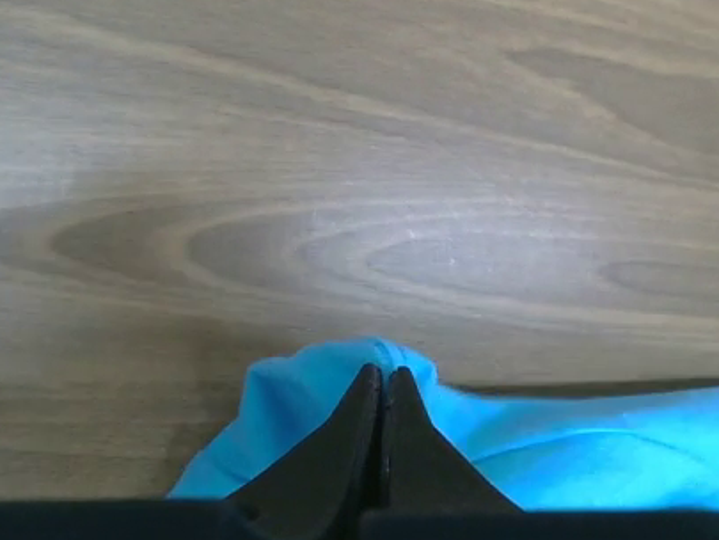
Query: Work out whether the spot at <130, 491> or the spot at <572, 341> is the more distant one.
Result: The farther one is the spot at <572, 341>.
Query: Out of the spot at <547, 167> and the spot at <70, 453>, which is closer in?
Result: It's the spot at <70, 453>.
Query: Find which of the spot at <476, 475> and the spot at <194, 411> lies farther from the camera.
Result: The spot at <194, 411> is the farther one.
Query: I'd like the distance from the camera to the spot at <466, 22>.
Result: I'd estimate 0.236 metres.
